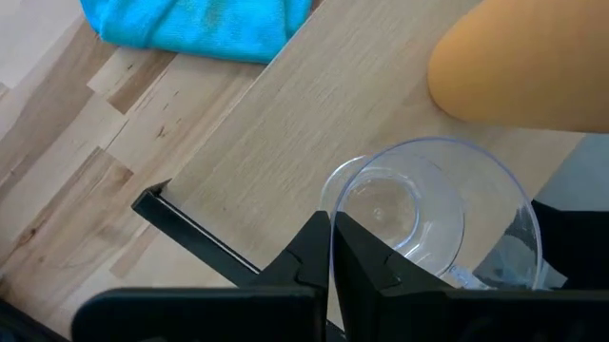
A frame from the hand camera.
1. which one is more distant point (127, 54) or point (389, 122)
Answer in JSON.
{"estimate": "point (127, 54)"}
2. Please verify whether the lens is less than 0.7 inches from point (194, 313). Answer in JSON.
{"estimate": false}
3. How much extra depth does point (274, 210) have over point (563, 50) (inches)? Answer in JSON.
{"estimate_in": 3.9}
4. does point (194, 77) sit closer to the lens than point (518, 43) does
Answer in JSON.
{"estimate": false}
